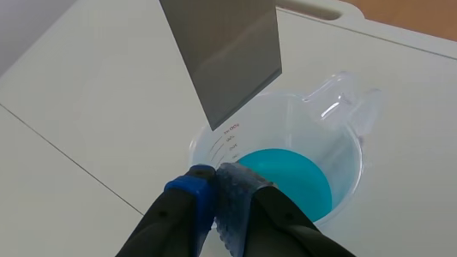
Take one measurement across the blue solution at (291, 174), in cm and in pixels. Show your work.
True size: about 6.6 cm
Endpoints: (260, 150), (332, 206)
Apparent size = sqrt((332 - 260)^2 + (206 - 150)^2) = 91 px
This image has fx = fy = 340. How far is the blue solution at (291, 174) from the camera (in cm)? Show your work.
Distance = focal length * true size / apparent size = 340 * 6.6 / 91 = 24.7 cm
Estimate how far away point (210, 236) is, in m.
0.268
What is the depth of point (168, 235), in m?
0.085
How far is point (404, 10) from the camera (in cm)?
58.7
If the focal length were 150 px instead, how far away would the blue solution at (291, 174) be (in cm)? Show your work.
Distance = focal length * true size / apparent size = 150 * 6.6 / 91 = 10.9 cm
